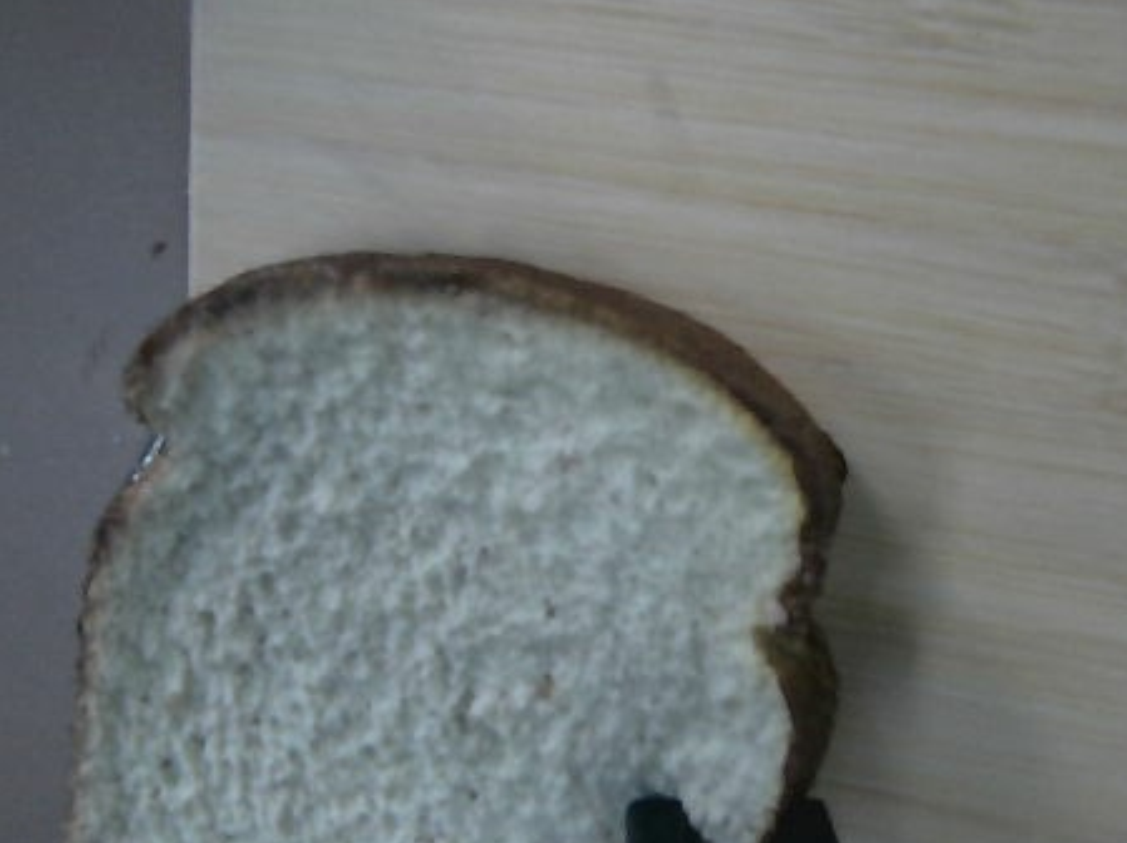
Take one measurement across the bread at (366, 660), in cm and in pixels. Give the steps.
Real size ≈ 9.3 cm
Endpoints: (83, 648), (832, 681)
Apparent size = √((832 - 83)² + (681 - 648)²) = 750 px
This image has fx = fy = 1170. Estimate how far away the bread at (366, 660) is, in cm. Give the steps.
Distance = focal length · real size / apparent size = 1170 · 9.3 / 750 = 14.5 cm
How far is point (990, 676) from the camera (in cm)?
14.6
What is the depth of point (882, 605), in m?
0.146
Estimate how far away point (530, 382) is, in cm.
13.0
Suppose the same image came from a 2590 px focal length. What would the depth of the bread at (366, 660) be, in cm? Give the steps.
Distance = focal length · real size / apparent size = 2590 · 9.3 / 750 = 32.1 cm
